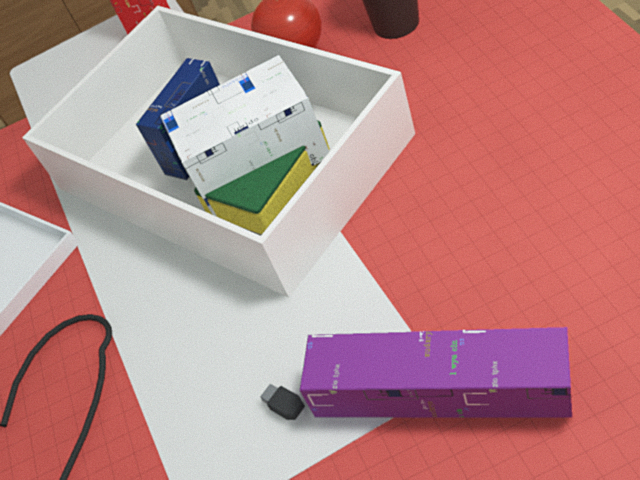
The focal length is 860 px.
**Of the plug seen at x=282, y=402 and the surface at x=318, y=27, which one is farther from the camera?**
the surface at x=318, y=27

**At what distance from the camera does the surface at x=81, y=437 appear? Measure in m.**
0.671 meters

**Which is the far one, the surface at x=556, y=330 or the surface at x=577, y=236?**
the surface at x=577, y=236

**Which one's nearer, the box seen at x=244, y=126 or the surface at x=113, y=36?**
the box seen at x=244, y=126

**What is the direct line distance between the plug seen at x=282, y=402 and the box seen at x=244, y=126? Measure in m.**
0.235 meters

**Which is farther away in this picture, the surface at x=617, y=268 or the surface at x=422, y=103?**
the surface at x=422, y=103

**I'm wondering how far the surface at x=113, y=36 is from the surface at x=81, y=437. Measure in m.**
0.522 meters

